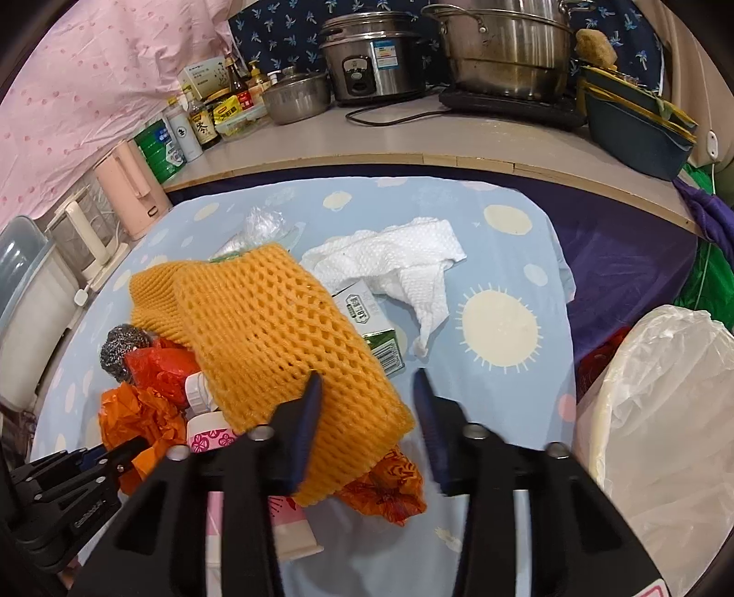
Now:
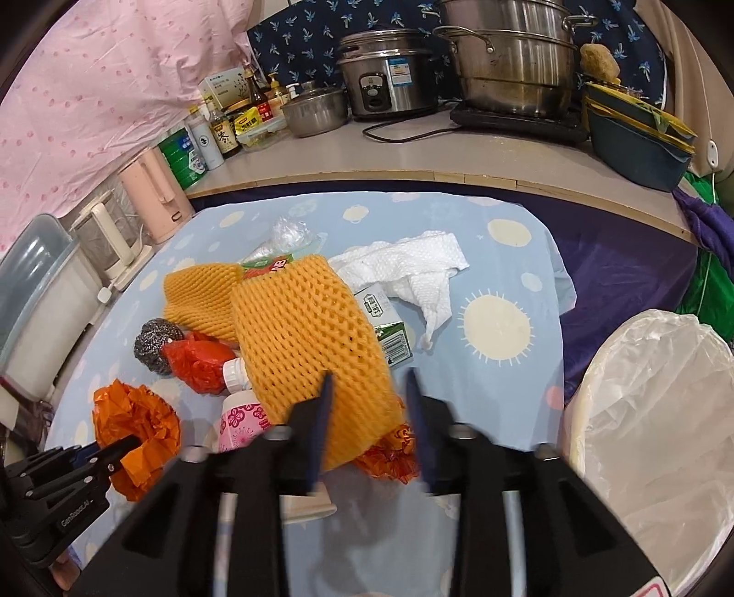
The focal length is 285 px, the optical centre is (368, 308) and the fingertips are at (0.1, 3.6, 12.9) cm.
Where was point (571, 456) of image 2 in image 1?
[589, 468]
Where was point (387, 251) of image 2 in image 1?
[372, 241]
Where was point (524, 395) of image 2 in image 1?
[533, 406]
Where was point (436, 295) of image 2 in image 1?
[430, 292]
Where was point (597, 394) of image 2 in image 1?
[614, 402]
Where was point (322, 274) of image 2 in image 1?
[291, 267]
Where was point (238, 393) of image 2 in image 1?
[202, 415]
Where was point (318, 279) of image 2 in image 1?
[288, 272]
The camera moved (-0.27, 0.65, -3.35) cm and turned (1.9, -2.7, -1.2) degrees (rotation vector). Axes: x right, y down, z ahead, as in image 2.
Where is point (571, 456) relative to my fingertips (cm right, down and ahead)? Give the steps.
Match in image 1: (589, 468)
Lens distortion: too large to triangulate
Depth: about 11.8 cm
Right of the camera: about 11.9 cm
Down from the camera: about 8.7 cm
Offset = (right, down, depth) - fingertips = (11.9, 8.7, 11.8) - (0.1, 3.6, 12.9) = (11.8, 5.1, -1.1) cm
Between the fingers? no
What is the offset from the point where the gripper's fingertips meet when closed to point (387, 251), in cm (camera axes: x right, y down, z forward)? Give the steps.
Match in image 1: (372, 241)
Lens distortion: small
With the camera's turn undone = (372, 241) rotated by (-1.9, 2.7, 1.2) degrees = (387, 251)
Shift in x = 387 - 387 = 0 px, too small to triangulate
Depth: about 26.2 cm
Right of the camera = (x - centre x) * depth / focal length = (387 - 368) * 26.2 / 285 = 1.7 cm
Down from the camera = (y - centre y) * depth / focal length = (251 - 308) * 26.2 / 285 = -5.2 cm
Offset = (right, down, depth) - fingertips = (1.7, -5.2, 26.2) - (0.1, 3.6, 12.9) = (1.6, -8.8, 13.3) cm
Between the fingers? no
